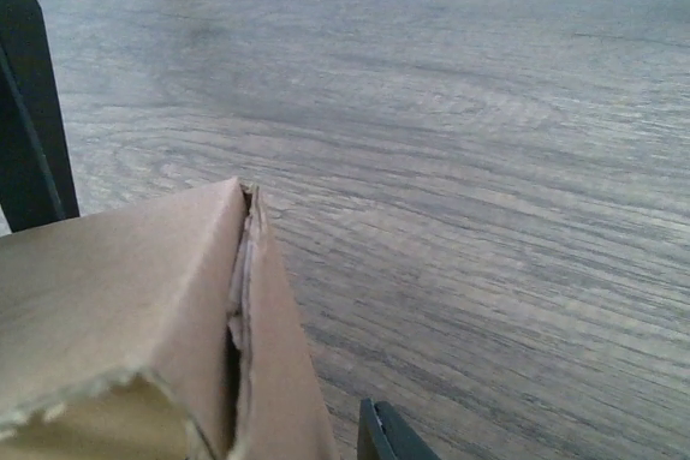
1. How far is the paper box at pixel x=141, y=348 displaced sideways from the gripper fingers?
Looks like 1.7 centimetres left.
